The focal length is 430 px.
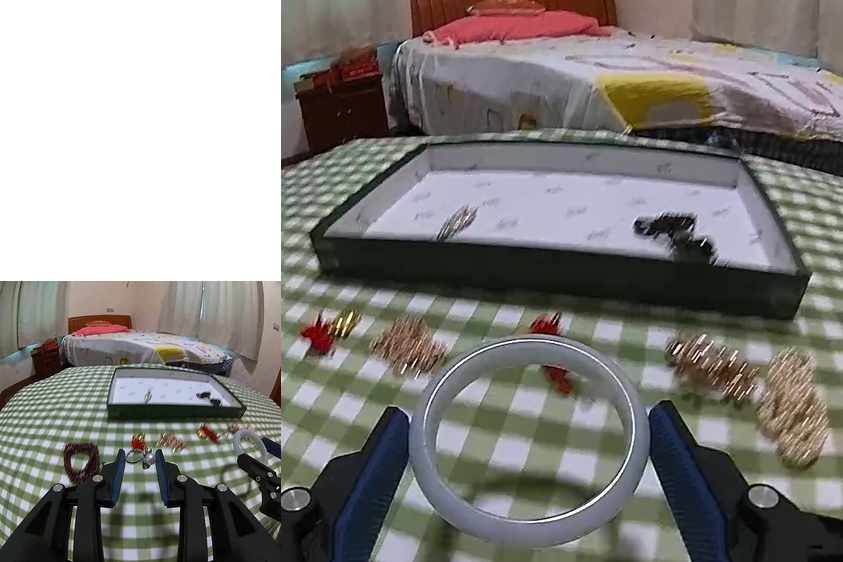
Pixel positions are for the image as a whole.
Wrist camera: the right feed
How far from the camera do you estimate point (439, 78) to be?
1.31 meters

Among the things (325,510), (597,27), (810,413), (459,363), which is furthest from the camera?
(597,27)

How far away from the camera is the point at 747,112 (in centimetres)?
71.1

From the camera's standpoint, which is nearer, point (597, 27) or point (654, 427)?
point (654, 427)

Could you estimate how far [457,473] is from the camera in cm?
15.9

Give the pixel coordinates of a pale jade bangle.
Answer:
[529,525]

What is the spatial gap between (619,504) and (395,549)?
0.09 m

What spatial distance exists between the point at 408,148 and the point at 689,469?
53.1cm

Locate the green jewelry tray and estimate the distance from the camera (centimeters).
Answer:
[561, 271], 24.6 centimeters

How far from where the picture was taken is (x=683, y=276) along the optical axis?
231 millimetres

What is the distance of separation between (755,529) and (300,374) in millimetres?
227

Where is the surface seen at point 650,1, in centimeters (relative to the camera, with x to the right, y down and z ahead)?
(58.9, -174.9, 221.8)

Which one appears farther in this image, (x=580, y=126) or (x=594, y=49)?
(x=594, y=49)

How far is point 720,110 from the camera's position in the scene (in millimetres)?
669

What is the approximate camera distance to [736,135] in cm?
71.2

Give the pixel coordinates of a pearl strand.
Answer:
[795, 410]

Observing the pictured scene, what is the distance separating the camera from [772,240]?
286mm

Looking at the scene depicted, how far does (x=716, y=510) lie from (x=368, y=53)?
2407 millimetres

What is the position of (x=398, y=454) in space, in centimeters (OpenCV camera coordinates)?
(-4.1, 4.4, 9.7)

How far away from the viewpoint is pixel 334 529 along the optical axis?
59 mm
